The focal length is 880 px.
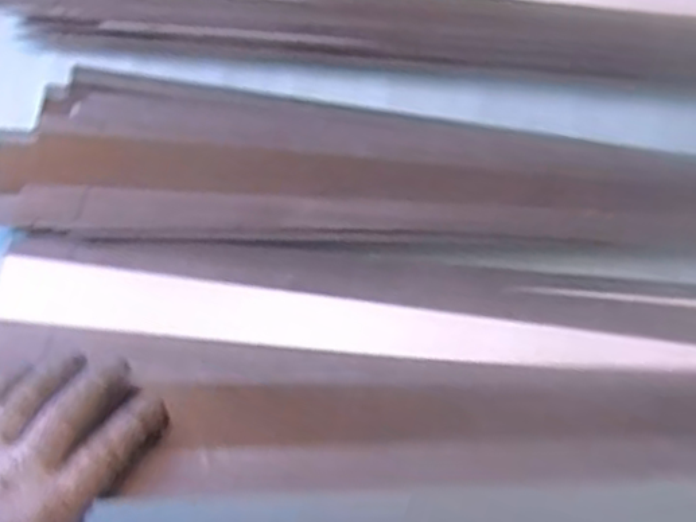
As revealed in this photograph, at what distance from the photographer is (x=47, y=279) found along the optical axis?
61.0cm

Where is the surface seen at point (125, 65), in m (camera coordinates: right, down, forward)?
(-0.190, -0.168, 0.733)

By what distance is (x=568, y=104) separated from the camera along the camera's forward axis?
0.73 metres

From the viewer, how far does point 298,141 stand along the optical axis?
0.68 meters

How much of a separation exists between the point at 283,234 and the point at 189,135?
4.47 inches

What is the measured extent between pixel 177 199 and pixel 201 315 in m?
0.09

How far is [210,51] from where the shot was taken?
75.3cm

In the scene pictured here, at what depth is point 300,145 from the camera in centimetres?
67.4

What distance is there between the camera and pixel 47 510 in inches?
15.42

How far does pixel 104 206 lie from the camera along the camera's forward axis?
25.13 inches

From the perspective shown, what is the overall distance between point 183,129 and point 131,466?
1.023 ft

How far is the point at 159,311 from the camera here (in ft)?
1.99

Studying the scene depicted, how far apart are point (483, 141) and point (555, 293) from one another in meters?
0.13

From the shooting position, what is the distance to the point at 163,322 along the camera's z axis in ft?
1.98

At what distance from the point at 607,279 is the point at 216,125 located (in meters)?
0.31

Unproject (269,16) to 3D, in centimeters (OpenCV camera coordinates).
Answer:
(-6.9, -21.2, 75.9)

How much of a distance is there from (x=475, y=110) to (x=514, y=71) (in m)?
0.06

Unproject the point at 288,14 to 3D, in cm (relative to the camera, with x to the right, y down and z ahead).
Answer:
(-5.3, -21.4, 75.8)
